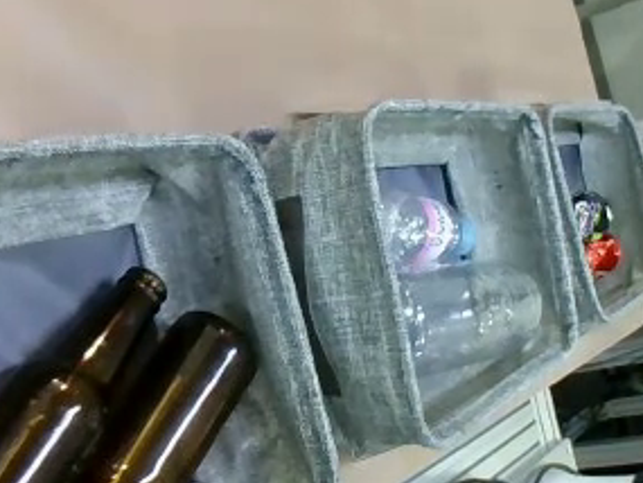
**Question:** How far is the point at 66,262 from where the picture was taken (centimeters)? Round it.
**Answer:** about 43 centimeters

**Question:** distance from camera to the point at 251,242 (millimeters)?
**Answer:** about 452 millimeters

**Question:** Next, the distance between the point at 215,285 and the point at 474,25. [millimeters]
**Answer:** about 522 millimeters

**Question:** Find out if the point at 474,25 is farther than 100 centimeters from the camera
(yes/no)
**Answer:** no

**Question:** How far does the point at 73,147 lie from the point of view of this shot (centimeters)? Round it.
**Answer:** about 36 centimeters

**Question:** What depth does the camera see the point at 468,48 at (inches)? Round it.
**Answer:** about 33 inches

